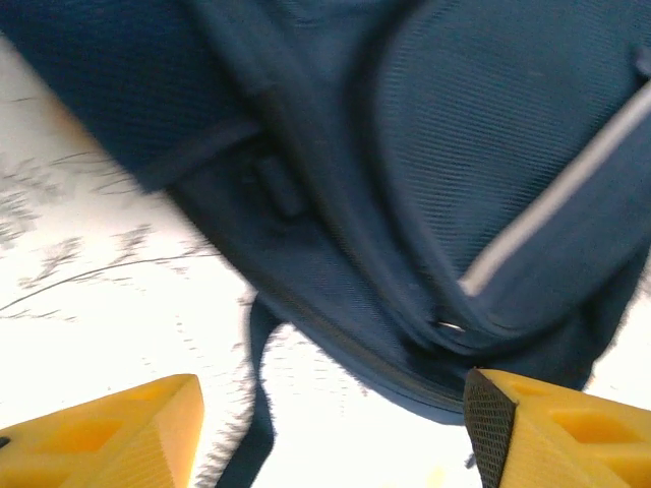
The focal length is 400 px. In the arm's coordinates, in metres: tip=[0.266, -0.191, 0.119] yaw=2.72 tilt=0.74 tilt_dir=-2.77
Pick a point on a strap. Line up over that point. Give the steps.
Strap: pixel (254, 449)
Spot straight below the gripper: (212, 331)
Error right in the image ≈ 0.020 m
Error up in the image ≈ -0.059 m
Image right, in the arm's axes = (cos(yaw), sin(yaw)) = (cos(2.72), sin(2.72)) = (-0.912, 0.409)
Image up, in the arm's axes = (-sin(yaw), cos(yaw)) = (-0.409, -0.912)
Move = error right * image right + error up * image up = 0.020 * (-0.912, 0.409) + (-0.059) * (-0.409, -0.912) = (0.006, 0.062) m
New position = tip + move = (0.266, -0.191) + (0.006, 0.062) = (0.272, -0.129) m
Distance to move = sqrt(0.006^2 + 0.062^2) = 0.062 m
Lined up before the move (within 0.02 m)? 0.062 >= 0.02, so no
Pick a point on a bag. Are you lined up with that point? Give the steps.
Bag: pixel (421, 173)
Spot straight below the gripper: (212, 331)
Error right in the image ≈ 0.054 m
Error up in the image ≈ 0.063 m
Image right, in the arm's axes = (cos(yaw), sin(yaw)) = (cos(2.72), sin(2.72)) = (-0.912, 0.409)
Image up, in the arm's axes = (-sin(yaw), cos(yaw)) = (-0.409, -0.912)
Move = error right * image right + error up * image up = 0.054 * (-0.912, 0.409) + 0.063 * (-0.409, -0.912) = (-0.075, -0.035) m
New position = tip + move = (0.266, -0.191) + (-0.075, -0.035) = (0.191, -0.226) m
Distance to move = sqrt((-0.075)^2 + (-0.035)^2) = 0.083 m
Lined up (within 0.02 m)? 0.083 >= 0.02, so no
